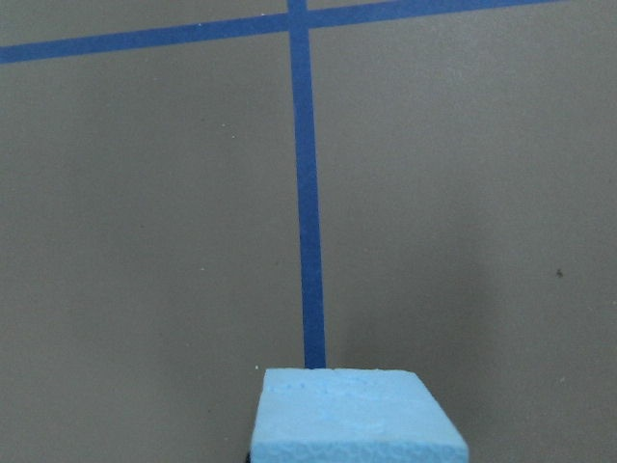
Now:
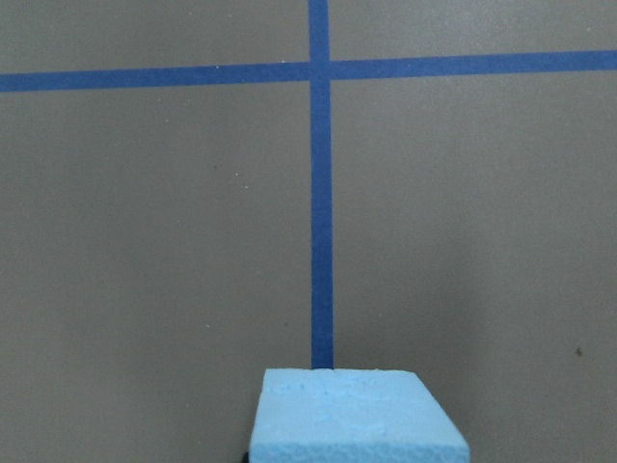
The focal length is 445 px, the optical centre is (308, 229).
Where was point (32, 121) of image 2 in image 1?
[30, 88]
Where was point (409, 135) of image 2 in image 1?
[387, 77]
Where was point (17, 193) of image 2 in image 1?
[21, 157]
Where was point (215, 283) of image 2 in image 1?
[209, 229]
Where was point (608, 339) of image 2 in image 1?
[588, 260]
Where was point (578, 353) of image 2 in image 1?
[559, 275]
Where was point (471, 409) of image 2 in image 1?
[457, 333]
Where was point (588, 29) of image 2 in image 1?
out of view
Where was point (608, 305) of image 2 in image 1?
[587, 228]
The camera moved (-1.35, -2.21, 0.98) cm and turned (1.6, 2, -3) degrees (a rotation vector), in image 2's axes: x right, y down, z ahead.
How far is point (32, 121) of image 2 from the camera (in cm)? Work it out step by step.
In image 1: (30, 88)
Lens distortion: small
Without the rotation = (30, 88) rotated by (-1.6, -2, 3) degrees = (18, 84)
Disparity in y = 84 - 121 = -37 px
Pixels from centre = 84 - 229 = -145 px
Depth = (focal length * move down - pixels from centre * move ahead) / disparity = (445 * (-2.21) - (-145) * 0.98) / (-37) = (-983.45 - (-142.1)) / (-37) = -841.35 / (-37) = 22.7 cm
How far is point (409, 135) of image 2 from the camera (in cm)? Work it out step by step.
In image 1: (387, 77)
Lens distortion: small
Without the rotation = (387, 77) rotated by (-1.6, -2, 3) degrees = (378, 95)
Disparity in y = 95 - 135 = -40 px
Pixels from centre = 95 - 229 = -134 px
Depth = (focal length * move down - pixels from centre * move ahead) / disparity = (445 * (-2.21) - (-134) * 0.98) / (-40) = (-983.45 - (-131.32)) / (-40) = -852.13 / (-40) = 21.3 cm
